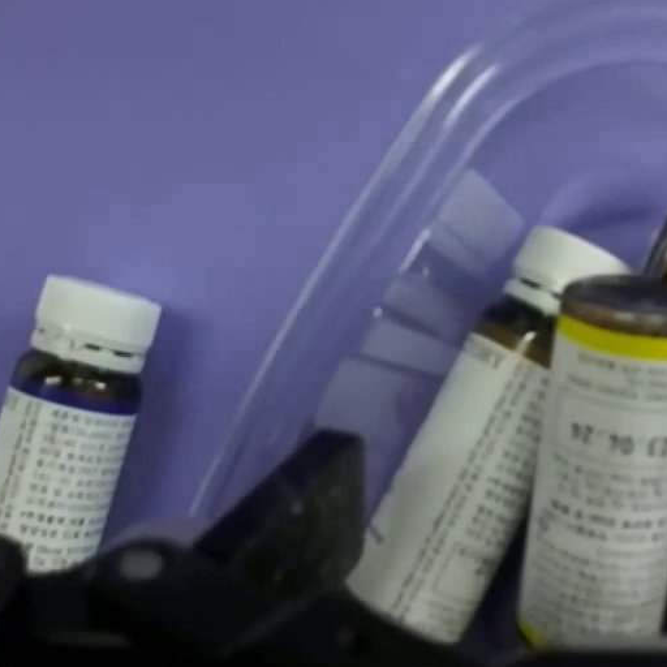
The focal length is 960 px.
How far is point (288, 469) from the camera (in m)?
0.131
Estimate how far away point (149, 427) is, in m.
0.197
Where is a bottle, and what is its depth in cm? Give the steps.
Location: (73, 386)
Endpoints: (1, 409), (126, 445)
Span in the image = sqrt((126 - 1)^2 + (445 - 409)^2) = 130 px
True span: about 2.3 cm
Distance = focal length * true span / span in the image = 960 * 2.3 / 130 = 17.0 cm
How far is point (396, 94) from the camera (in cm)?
19.3
